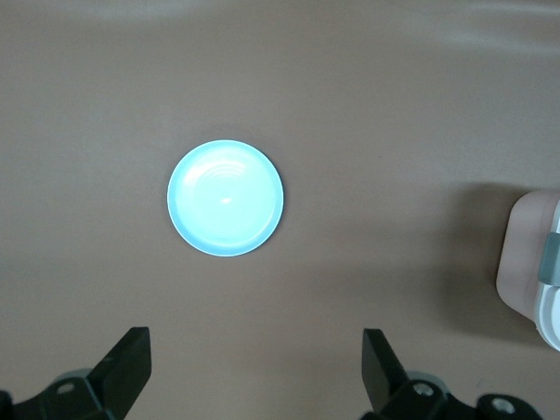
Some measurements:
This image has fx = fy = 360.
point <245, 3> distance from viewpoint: 575 mm
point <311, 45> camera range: 578 mm
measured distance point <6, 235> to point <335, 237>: 550 mm
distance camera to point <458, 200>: 589 mm
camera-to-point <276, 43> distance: 578 mm
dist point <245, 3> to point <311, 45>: 125 mm
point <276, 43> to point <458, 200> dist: 391 mm
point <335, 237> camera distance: 593 mm
